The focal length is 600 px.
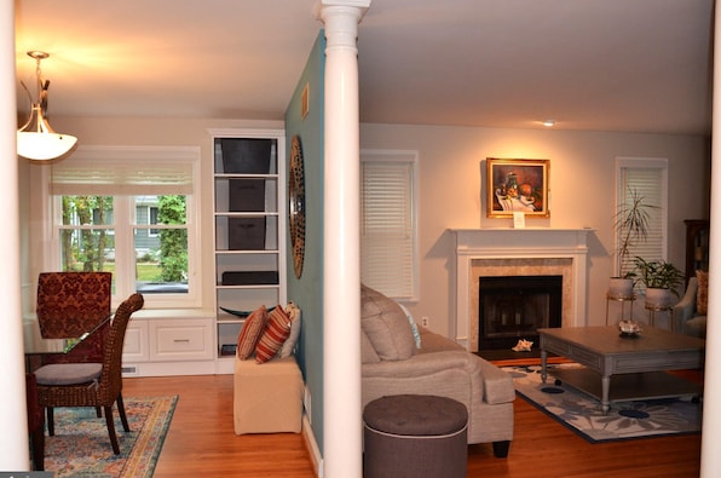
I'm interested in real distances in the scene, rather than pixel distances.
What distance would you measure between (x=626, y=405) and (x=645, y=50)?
265 cm

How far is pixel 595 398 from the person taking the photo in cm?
457

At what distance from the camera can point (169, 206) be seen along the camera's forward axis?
6052 mm

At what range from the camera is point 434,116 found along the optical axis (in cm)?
585

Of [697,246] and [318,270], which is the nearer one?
[318,270]

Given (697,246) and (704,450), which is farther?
(697,246)

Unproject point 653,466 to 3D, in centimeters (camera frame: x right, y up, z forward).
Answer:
(172, -134, 353)

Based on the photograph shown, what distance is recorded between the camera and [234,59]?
380 centimetres

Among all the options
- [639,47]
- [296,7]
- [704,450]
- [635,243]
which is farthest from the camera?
[635,243]

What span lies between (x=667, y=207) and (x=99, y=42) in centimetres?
631

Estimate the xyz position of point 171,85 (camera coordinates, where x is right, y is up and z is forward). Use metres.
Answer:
(-1.41, 1.14, 4.46)

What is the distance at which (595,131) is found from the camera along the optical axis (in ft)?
22.2

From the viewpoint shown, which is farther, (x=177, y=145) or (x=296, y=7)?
(x=177, y=145)

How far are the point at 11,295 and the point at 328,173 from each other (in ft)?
4.69

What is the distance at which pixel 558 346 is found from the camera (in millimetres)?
4967

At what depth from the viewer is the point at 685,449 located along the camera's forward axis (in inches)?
149

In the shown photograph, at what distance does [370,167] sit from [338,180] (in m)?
3.53

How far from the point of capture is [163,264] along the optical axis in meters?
6.05

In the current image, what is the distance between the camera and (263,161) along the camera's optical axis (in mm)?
5742

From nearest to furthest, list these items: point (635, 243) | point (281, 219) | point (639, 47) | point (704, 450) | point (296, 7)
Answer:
point (704, 450)
point (296, 7)
point (639, 47)
point (281, 219)
point (635, 243)

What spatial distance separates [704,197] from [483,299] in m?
3.02

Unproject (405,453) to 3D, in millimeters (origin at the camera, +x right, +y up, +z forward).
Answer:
(219, -1037, 2904)

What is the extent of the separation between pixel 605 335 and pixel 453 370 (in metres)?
2.04
